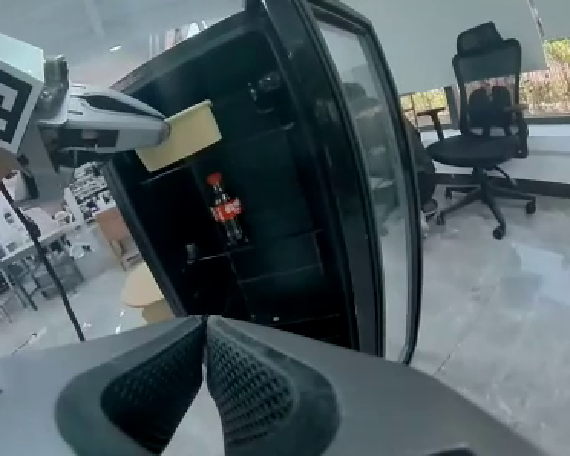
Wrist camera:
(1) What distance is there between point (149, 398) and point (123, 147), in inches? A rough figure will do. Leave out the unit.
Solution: 8
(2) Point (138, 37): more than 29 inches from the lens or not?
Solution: Yes.
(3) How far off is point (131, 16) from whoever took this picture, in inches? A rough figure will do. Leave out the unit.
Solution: 63
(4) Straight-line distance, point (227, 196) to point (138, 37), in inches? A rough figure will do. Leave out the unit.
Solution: 112
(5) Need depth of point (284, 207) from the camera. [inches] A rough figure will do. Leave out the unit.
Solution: 18
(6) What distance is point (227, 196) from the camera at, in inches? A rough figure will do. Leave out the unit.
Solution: 17
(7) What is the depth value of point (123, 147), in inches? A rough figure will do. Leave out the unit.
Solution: 7
